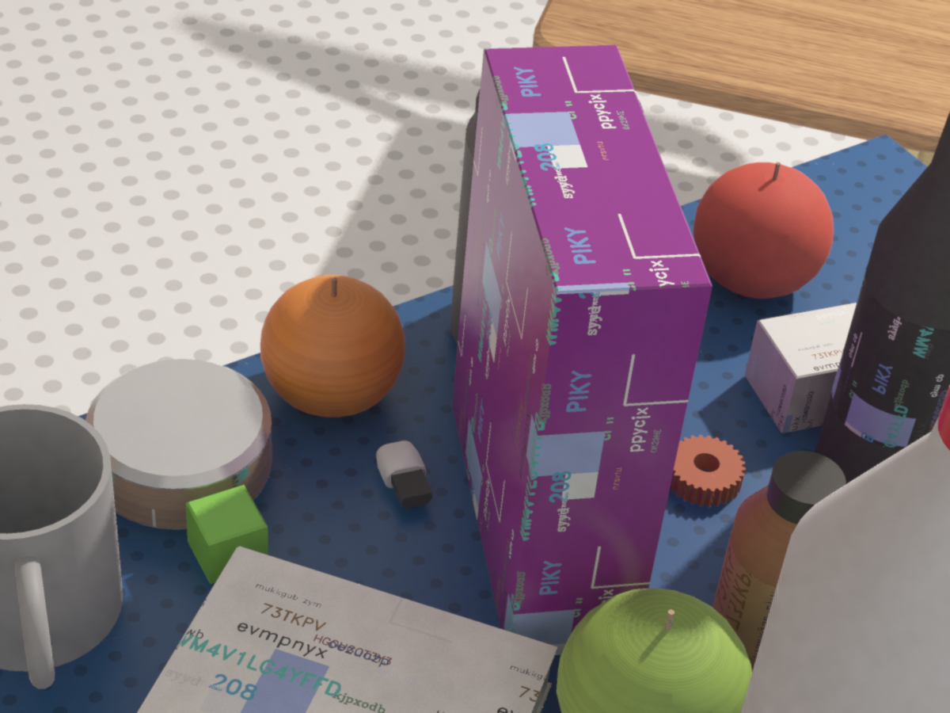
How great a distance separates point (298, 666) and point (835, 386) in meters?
0.293

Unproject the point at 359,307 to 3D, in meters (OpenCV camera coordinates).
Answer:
(-0.055, -0.023, 0.851)

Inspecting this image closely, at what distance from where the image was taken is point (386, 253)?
7.368ft

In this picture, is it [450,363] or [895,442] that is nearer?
[895,442]

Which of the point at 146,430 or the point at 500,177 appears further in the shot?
the point at 146,430

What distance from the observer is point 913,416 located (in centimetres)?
82.5

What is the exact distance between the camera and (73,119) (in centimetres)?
240.6

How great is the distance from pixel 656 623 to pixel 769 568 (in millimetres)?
59

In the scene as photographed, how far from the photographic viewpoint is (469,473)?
85.4 centimetres

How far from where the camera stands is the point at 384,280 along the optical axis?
2.206m

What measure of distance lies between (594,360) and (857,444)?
229 mm

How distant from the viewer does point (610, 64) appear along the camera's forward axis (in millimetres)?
754

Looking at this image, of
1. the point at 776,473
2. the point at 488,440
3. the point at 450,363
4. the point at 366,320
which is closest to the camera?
the point at 776,473

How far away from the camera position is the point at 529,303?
2.268 ft

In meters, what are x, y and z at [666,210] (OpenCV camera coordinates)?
(0.073, -0.055, 0.682)

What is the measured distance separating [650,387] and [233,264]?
1573mm

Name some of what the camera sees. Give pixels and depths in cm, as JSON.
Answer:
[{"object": "plug", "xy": [404, 473], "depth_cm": 84.6}, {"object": "cube", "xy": [224, 528], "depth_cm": 79.0}]

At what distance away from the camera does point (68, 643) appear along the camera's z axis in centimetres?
75.7
